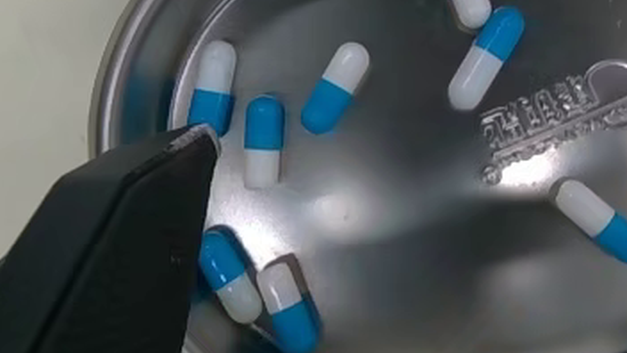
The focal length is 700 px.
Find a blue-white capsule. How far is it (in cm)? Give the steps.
Pixel: (496, 43)
Edges: (454, 108), (516, 10)
Apparent size = √((516 - 454)² + (108 - 10)²) = 116 px
Real size ≈ 2.4 cm
Distance = focal length · real size / apparent size = 700 · 2.4 / 116 = 14.5 cm
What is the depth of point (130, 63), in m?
0.123
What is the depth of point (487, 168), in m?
0.147
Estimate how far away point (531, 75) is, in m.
0.147
